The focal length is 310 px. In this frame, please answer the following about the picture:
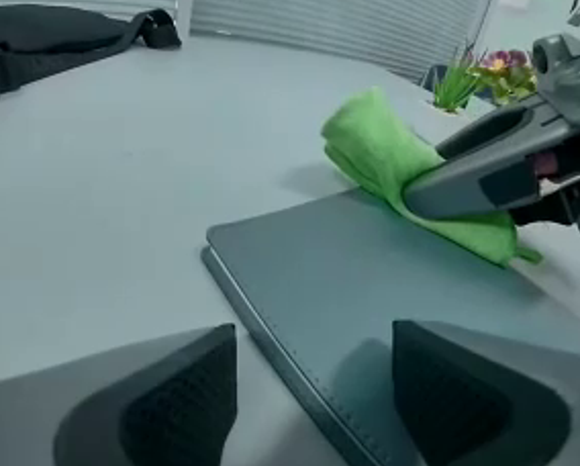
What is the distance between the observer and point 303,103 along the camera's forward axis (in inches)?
14.37

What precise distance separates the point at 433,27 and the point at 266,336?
118.6 centimetres

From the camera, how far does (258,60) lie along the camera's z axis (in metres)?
0.53

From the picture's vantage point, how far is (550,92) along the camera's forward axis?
133mm

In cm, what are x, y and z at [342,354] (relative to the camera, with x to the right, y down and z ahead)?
(1.8, 4.5, 11.0)

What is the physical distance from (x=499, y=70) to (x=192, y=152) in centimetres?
38.7

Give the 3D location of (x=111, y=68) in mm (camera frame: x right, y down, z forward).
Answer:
(-244, -210, 343)

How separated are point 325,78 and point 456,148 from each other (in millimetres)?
394

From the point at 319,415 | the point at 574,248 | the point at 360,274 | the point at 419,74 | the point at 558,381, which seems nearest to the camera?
the point at 558,381

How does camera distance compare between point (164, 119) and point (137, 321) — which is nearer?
point (137, 321)

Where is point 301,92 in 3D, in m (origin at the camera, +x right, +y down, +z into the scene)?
(0.015, -0.197, 0.404)

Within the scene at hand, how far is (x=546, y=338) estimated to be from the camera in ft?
0.42

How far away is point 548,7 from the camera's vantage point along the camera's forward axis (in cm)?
108.0

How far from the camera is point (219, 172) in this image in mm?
207

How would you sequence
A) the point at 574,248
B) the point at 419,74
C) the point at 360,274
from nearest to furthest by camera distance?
the point at 360,274 < the point at 574,248 < the point at 419,74

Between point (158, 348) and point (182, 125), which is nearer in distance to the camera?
point (158, 348)

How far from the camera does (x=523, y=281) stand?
0.16m

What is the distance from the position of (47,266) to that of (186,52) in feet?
1.66

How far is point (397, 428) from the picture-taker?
3.62 inches

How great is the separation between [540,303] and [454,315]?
2.72 inches

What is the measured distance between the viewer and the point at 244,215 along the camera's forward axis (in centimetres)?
17.9

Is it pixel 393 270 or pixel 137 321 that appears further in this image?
pixel 393 270

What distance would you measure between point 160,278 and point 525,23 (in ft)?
6.41
